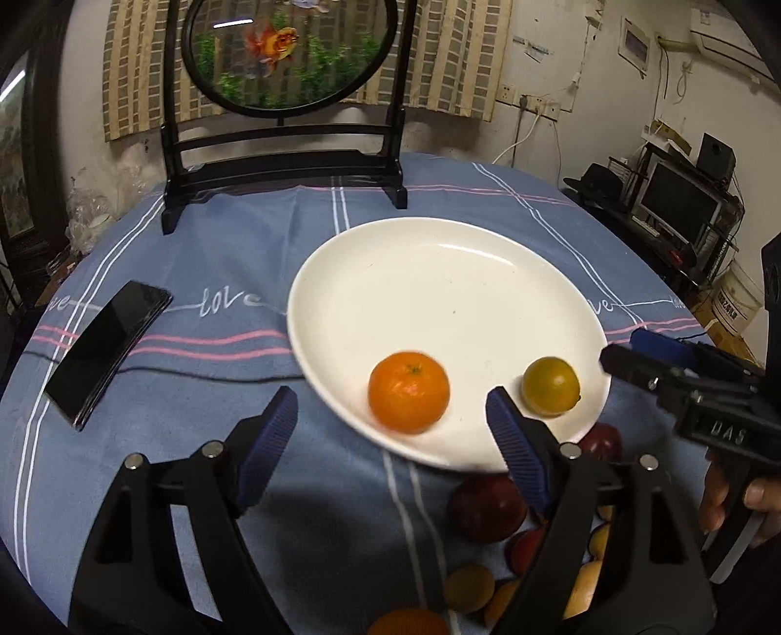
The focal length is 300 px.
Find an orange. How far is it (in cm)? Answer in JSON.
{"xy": [408, 384], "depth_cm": 14.7}
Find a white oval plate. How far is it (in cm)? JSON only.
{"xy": [454, 292], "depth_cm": 26.6}
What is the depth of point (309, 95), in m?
0.327
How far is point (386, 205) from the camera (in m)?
0.414
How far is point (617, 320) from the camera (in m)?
0.266
